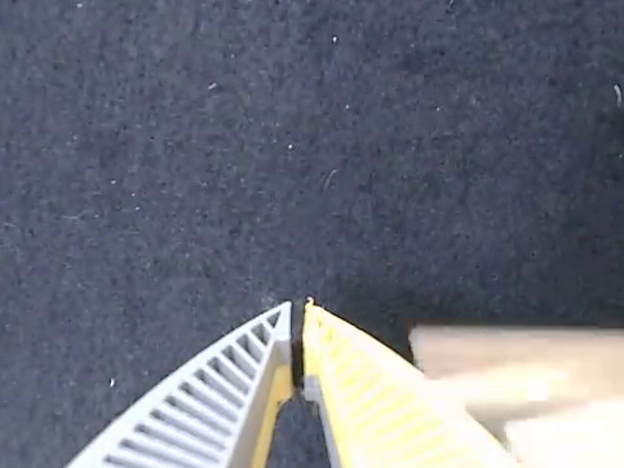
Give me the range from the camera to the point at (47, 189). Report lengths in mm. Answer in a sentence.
Looking through the camera, the point at (47, 189) is about 147 millimeters away.
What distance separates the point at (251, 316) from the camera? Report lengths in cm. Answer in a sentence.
In camera coordinates, the point at (251, 316) has a depth of 13.7 centimeters.
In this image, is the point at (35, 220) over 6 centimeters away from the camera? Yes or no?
yes
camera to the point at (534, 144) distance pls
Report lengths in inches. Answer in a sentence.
The distance between the lens and the point at (534, 144) is 5.2 inches.
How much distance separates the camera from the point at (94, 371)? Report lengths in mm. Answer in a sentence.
The range from the camera to the point at (94, 371) is 141 millimeters.
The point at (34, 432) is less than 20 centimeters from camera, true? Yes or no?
yes
